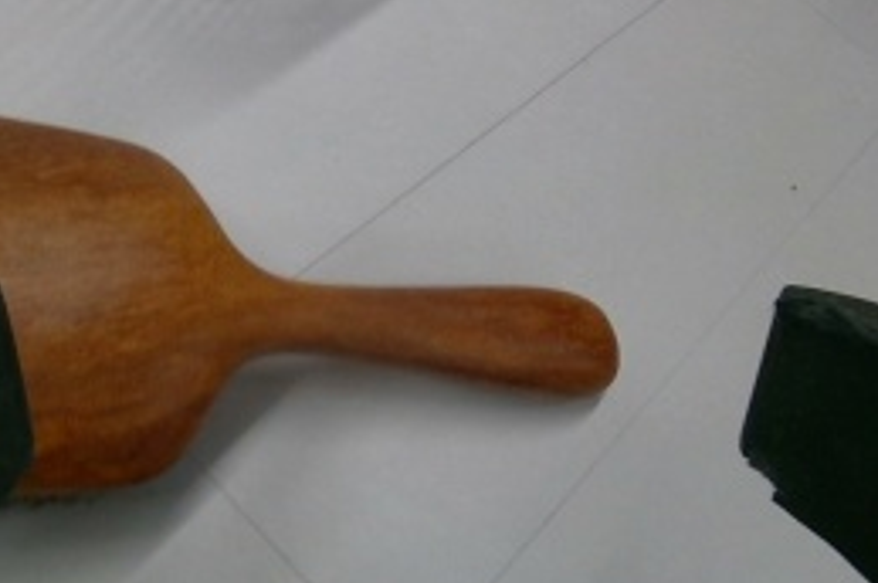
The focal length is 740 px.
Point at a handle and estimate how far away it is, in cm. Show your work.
Position in the image: (513, 337)
Opposite edges: (438, 367), (450, 290)
Apparent size = √((450 - 438)² + (367 - 290)²) = 78 px
True size ≈ 2.0 cm
Distance from the camera = focal length · true size / apparent size = 740 · 2.0 / 78 = 19.0 cm
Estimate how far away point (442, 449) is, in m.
0.191
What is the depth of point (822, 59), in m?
0.280
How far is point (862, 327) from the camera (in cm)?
7.6
